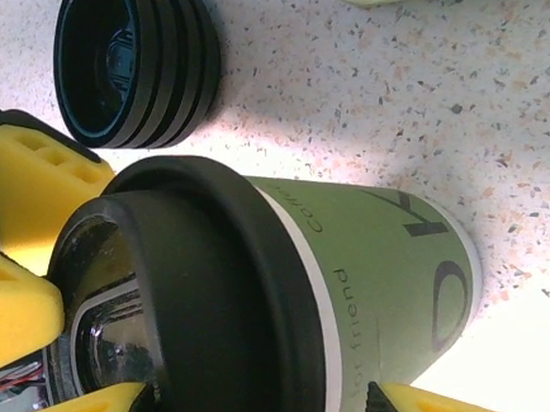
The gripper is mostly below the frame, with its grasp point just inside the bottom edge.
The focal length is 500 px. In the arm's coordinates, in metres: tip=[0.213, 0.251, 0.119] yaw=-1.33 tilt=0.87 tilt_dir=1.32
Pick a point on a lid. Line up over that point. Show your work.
Lid: at (213, 332)
Where the gripper would land: (260, 407)
Error right in the image: about -0.001 m
Error up in the image: about 0.018 m
Image right, in the arm's axes = (cos(yaw), sin(yaw)) = (cos(-1.33), sin(-1.33)) = (0.238, -0.971)
Image up, in the arm's axes = (-sin(yaw), cos(yaw)) = (0.971, 0.238)
Move = error right * image right + error up * image up = -0.001 * (0.238, -0.971) + 0.018 * (0.971, 0.238) = (0.017, 0.005) m
Target = tip + move = (0.213, 0.251) + (0.017, 0.005) = (0.230, 0.256) m
Distance to move = sqrt(0.017^2 + 0.005^2) = 0.018 m
Lined up before the move (within 0.02 m)? 0.018 < 0.02, so yes
